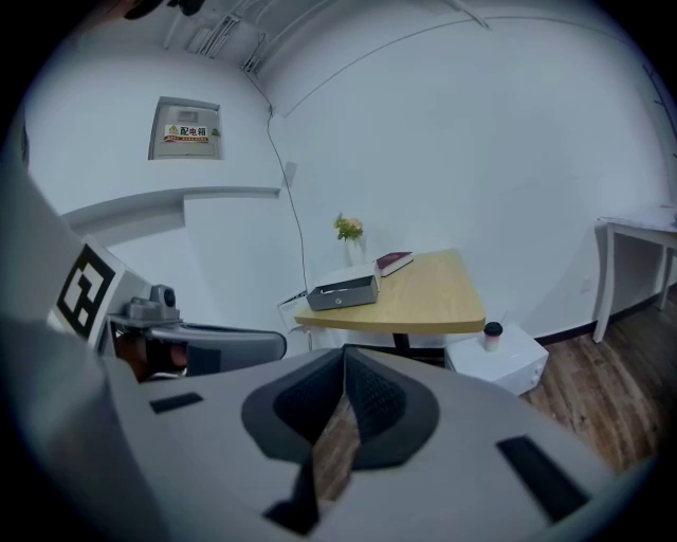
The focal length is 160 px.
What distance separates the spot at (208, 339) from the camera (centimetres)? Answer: 8.0 centimetres
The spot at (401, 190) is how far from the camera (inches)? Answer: 30.7 inches
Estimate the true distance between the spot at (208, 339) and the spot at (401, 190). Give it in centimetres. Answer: 93.7 centimetres
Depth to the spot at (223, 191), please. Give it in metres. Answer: 0.797 metres
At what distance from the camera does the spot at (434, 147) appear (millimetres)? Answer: 620 millimetres
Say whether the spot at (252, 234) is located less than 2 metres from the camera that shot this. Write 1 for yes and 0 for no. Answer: 1
